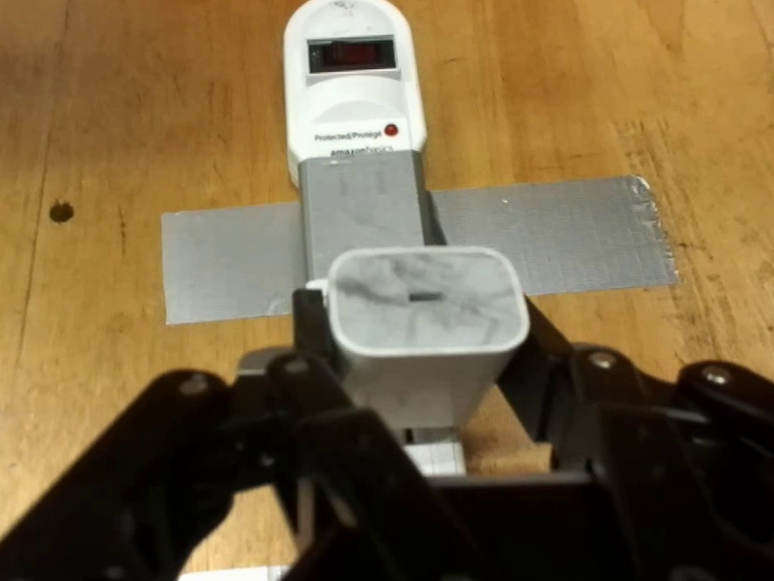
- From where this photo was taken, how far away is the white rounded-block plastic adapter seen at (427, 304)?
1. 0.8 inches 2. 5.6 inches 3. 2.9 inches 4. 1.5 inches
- 2. 5.6 inches
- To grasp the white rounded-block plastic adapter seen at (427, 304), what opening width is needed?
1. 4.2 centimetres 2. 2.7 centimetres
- 1. 4.2 centimetres
